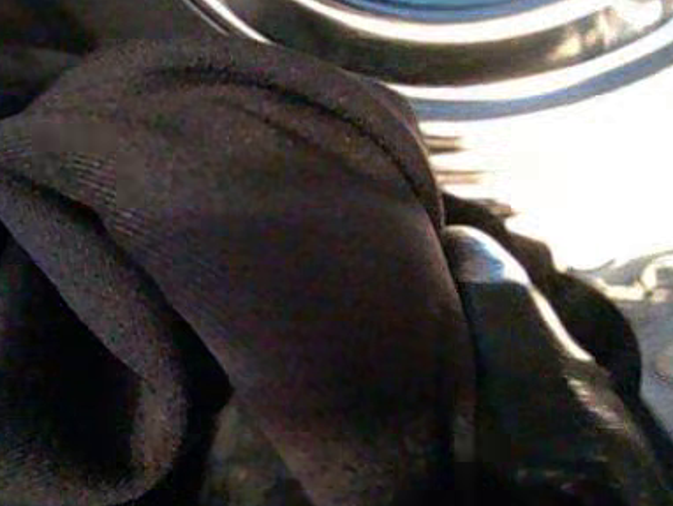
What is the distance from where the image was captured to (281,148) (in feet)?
0.21

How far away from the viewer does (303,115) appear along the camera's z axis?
0.07 metres

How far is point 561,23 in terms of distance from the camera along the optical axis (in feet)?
1.39

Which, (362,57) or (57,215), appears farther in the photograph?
(362,57)

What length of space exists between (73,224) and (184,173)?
0.01m

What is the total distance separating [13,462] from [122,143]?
3.0cm

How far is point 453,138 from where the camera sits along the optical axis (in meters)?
0.44

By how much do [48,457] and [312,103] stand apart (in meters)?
0.04

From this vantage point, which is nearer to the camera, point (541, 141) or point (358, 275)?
point (358, 275)

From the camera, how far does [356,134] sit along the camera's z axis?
7.1cm

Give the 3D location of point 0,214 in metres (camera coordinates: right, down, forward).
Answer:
(-0.030, -0.003, 0.061)

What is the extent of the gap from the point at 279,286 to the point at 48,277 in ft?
0.07

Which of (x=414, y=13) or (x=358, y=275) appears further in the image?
(x=414, y=13)

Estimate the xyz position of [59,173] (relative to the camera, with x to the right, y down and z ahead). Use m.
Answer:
(-0.024, -0.007, 0.060)

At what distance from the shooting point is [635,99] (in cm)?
39.6

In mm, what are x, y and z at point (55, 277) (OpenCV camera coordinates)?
(-25, 2, 61)

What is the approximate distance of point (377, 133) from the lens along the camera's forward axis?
2.83 inches

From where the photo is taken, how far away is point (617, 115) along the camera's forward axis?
0.40 meters

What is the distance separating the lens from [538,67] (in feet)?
1.44

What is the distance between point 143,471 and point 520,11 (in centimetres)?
42.1

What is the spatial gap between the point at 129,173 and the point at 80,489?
0.03 m
